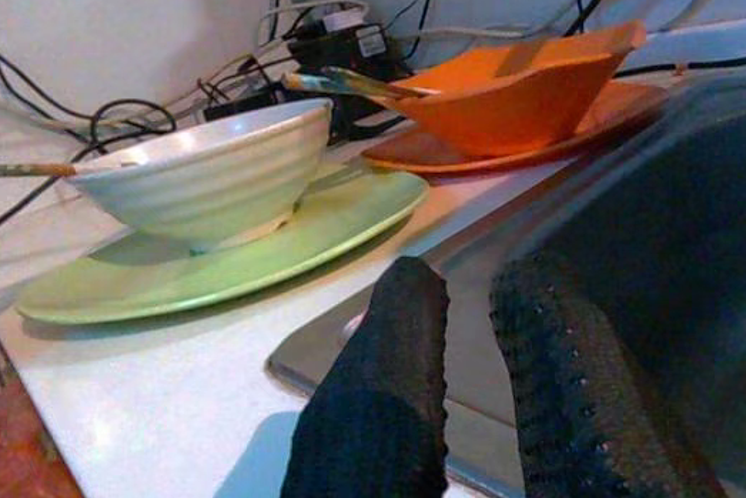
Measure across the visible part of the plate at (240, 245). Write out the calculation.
Actual span ≈ 21.2 cm
Opposite edges: (34, 319), (422, 180)
Span in pixels = √((422 - 34)² + (319 - 180)²) = 412 px
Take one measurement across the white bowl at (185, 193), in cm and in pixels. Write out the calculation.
Actual span ≈ 12.1 cm
Opposite edges: (111, 214), (321, 156)
Span in pixels = √((321 - 111)² + (214 - 156)²) = 218 px
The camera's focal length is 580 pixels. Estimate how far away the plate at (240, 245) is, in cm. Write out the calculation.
Depth = focal length · actual span / span in pixels = 580 · 21.2 / 412 = 29.8 cm
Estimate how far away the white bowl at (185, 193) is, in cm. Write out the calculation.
Depth = focal length · actual span / span in pixels = 580 · 12.1 / 218 = 32.2 cm
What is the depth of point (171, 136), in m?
0.405
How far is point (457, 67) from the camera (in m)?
0.482
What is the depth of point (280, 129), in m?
0.309
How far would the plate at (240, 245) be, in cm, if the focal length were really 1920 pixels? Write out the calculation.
Depth = focal length · actual span / span in pixels = 1920 · 21.2 / 412 = 98.8 cm
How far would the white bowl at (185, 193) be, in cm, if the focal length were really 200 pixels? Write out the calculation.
Depth = focal length · actual span / span in pixels = 200 · 12.1 / 218 = 11.1 cm
